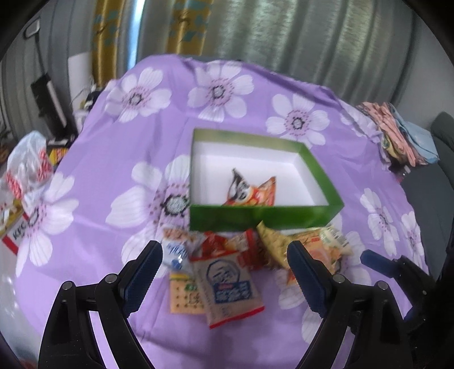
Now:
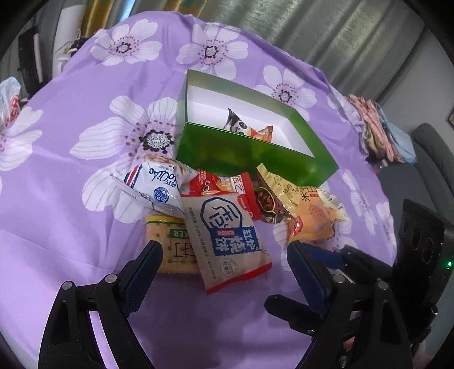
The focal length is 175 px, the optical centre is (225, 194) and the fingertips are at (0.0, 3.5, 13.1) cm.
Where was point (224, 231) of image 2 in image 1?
[224, 286]
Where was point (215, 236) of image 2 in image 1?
[216, 290]
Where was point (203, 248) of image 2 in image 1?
[207, 299]
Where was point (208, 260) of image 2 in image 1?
[210, 307]
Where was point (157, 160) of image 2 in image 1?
[172, 237]
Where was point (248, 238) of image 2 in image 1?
[243, 289]
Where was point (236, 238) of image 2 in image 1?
[233, 290]
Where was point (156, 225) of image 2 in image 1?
[177, 281]
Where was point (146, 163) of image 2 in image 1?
[164, 240]
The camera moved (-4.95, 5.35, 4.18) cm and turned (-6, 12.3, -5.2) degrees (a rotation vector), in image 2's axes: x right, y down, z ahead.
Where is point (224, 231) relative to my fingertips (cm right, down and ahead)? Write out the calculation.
Match in image 1: (224, 286)
Lens distortion: large, but it mostly cancels out here
Without the rotation = (224, 286) rotated by (6, -12.3, 5.2) degrees = (179, 264)
Parallax in x = 179 − 224 = -45 px
Pixels from centre = 179 − 225 = -46 px
Depth = (focal length × move right − pixels from centre × move ahead) / parallax = (175 × (-4.95) − (-46) × 4.18) / (-45) = (-866.25 − (-192.28)) / (-45) = -673.97 / (-45) = 15.0 cm
Right of the camera = (x − centre x) × depth / focal length = (224 − 225) × 15.0 / 175 = -0.1 cm
Down from the camera = (y − centre y) × depth / focal length = (231 − 194) × 15.0 / 175 = 3.2 cm
Offset = (right, down, depth) − fingertips = (-0.1, 3.2, 15.0) − (0.0, 3.5, 13.1) = (-0.1, -0.3, 1.9) cm
Would the fingertips close on that exact spot? no
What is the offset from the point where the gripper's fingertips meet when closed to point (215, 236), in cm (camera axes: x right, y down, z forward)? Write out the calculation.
Match in image 1: (216, 290)
Lens distortion: large, but it mostly cancels out here
Without the rotation = (216, 290) rotated by (6, -12.3, 5.2) degrees = (171, 268)
Parallax in x = 171 − 215 = -44 px
Pixels from centre = 171 − 225 = -54 px
Depth = (focal length × move right − pixels from centre × move ahead) / parallax = (175 × (-4.95) − (-54) × 4.18) / (-44) = (-866.25 − (-225.72)) / (-44) = -640.53 / (-44) = 14.6 cm
Right of the camera = (x − centre x) × depth / focal length = (215 − 225) × 14.6 / 175 = -0.8 cm
Down from the camera = (y − centre y) × depth / focal length = (236 − 194) × 14.6 / 175 = 3.5 cm
Offset = (right, down, depth) − fingertips = (-0.8, 3.5, 14.6) − (0.0, 3.5, 13.1) = (-0.8, 0.0, 1.5) cm
Would the fingertips close on that exact spot? maybe
